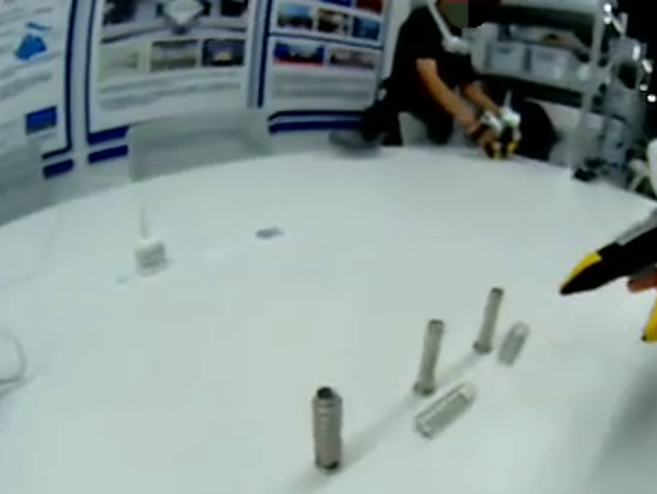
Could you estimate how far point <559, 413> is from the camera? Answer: Its depth is about 23.1 cm.
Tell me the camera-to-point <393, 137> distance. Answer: Looks like 154.7 cm.
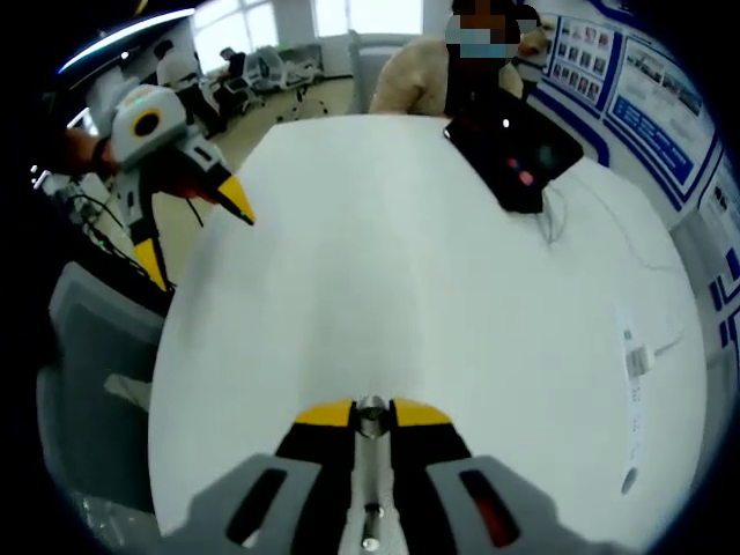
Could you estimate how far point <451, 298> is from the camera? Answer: Its depth is about 22.0 cm.
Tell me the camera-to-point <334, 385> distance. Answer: Looks like 18.6 cm.
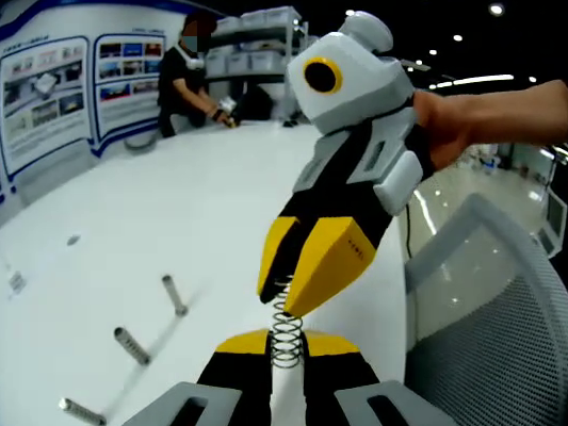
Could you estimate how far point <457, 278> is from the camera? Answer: Its depth is about 22.7 cm.
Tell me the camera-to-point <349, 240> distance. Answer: Looks like 9.0 cm.
